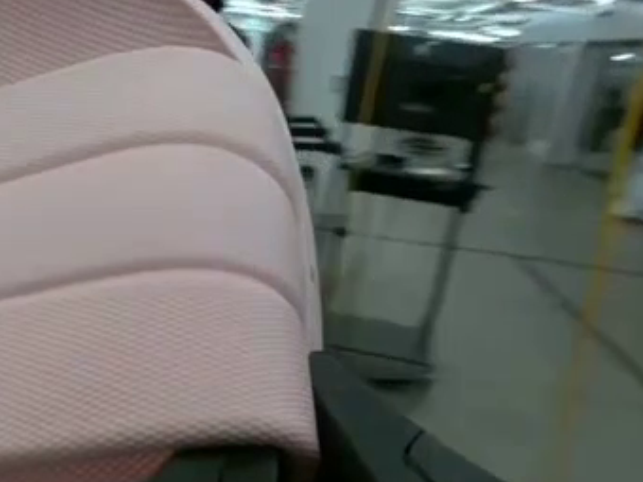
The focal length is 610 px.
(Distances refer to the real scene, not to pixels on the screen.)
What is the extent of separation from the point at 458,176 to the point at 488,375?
114.5 cm

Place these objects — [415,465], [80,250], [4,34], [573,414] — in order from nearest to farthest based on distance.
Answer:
[415,465], [80,250], [4,34], [573,414]

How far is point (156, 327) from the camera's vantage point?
0.263 ft

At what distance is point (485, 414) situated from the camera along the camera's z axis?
280.1 cm

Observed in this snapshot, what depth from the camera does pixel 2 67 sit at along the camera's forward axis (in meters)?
0.114

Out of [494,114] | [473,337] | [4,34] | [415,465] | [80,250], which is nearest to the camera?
[415,465]

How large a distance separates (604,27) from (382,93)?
4736 mm

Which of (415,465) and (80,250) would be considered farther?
(80,250)

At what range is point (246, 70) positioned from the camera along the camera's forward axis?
11.7cm

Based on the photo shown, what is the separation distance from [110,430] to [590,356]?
389.4 centimetres

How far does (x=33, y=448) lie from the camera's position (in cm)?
7.1

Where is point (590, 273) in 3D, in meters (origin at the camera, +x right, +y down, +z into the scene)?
(2.070, 0.265, 5.125)

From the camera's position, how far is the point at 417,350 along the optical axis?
302.5 cm

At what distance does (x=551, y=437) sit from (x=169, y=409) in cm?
294.3

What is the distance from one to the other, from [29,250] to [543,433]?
2950mm

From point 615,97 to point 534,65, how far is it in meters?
0.901

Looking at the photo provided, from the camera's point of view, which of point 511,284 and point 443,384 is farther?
point 511,284

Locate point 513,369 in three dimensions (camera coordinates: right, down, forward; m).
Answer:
(0.966, 0.668, 3.282)

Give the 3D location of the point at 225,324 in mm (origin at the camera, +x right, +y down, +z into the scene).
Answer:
(-13, 11, 81)

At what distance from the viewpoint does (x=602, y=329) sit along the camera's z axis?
4017 mm

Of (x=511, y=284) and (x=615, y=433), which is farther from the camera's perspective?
(x=511, y=284)

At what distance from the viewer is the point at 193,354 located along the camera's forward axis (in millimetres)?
78

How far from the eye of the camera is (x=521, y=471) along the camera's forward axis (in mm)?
2442
